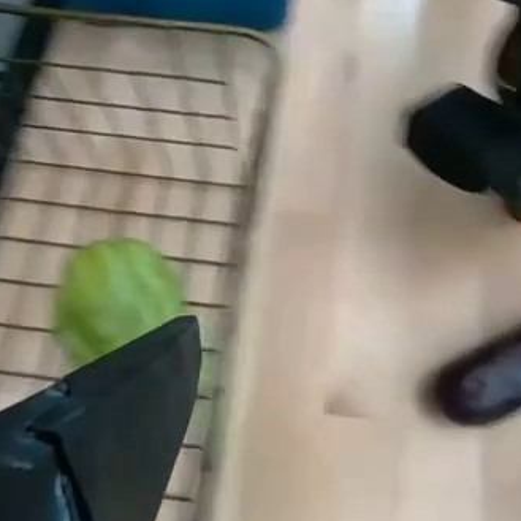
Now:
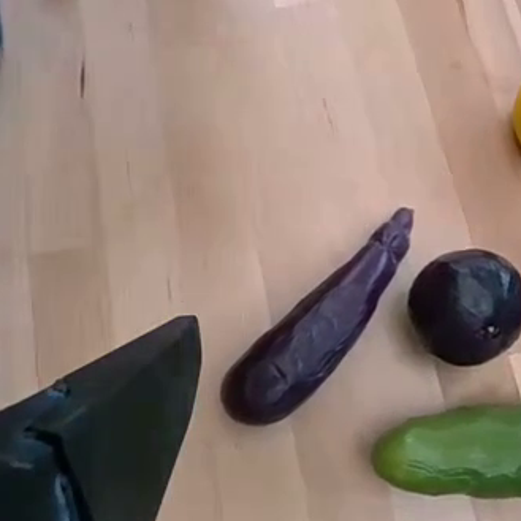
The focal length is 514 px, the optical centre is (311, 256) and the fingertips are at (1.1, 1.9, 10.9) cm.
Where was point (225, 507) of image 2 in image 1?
[406, 483]
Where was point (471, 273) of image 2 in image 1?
out of view
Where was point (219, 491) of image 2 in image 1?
[403, 467]
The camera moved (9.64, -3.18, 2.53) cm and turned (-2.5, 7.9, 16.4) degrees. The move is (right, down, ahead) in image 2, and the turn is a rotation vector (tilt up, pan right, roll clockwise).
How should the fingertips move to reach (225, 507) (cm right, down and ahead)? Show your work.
Same point in image 1: (406, 483)
Lens distortion: small
Corrected for the turn = (406, 483) rotated by (2.5, -7.9, -16.4) degrees = (388, 428)
Shift in x = 388 − 225 = 163 px
Pixels from centre = 388 − 311 = 77 px
Depth = (focal length × move right − pixels from centre × move ahead) / shift = (514 × 9.64 − 77 × 2.53) / 163 = (4954.96 − 194.81) / 163 = 4760.15 / 163 = 29.2 cm
Right of the camera = (x − centre x) × depth / focal length = (225 − 311) × 29.2 / 514 = -4.9 cm
Down from the camera = (y − centre y) × depth / focal length = (507 − 256) × 29.2 / 514 = 14.3 cm
From the fingertips = (right, down, depth) − fingertips = (-4.9, 14.3, 29.2) − (1.1, 1.9, 10.9) = (-6.0, 12.4, 18.3) cm
Would the fingertips close on that exact spot? no
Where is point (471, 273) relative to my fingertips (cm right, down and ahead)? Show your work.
Same point in image 1: out of view, so can't triangulate
Depth ≈ 28.4 cm
Right of the camera = (x − centre x) × depth / focal length = (471 − 311) × 28.4 / 514 = 8.8 cm
Down from the camera = (y − centre y) × depth / focal length = (273 − 256) × 28.4 / 514 = 0.9 cm
From the fingertips = (right, down, depth) − fingertips = (8.8, 0.9, 28.4) − (1.1, 1.9, 10.9) = (7.7, -1.0, 17.5) cm
Would the fingertips close on that exact spot? no
